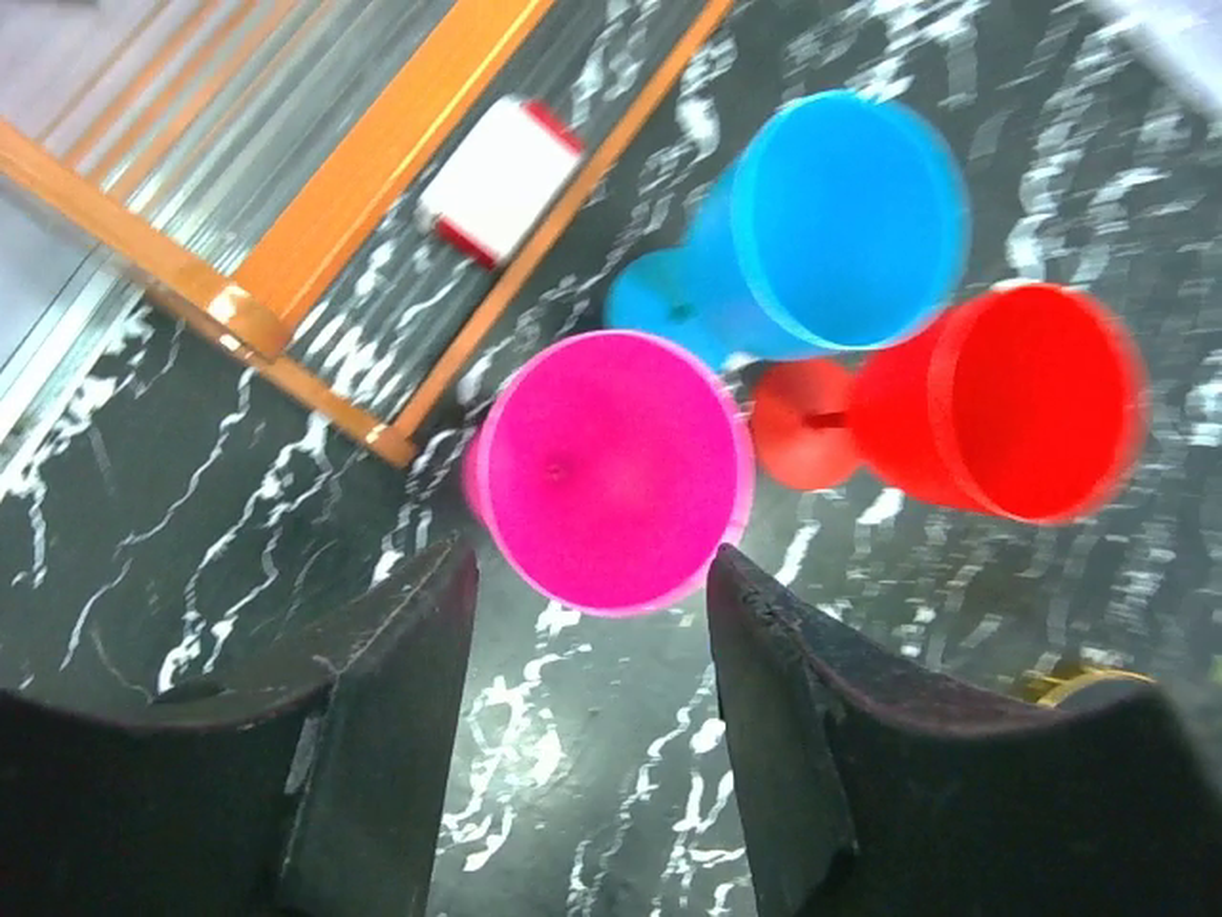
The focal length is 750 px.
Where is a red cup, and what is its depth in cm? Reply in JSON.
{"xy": [1007, 411], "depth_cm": 31.1}
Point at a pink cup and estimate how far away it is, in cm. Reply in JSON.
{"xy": [634, 524], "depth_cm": 25.7}
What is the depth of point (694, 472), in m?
0.249
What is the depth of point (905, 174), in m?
0.259
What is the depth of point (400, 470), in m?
0.366
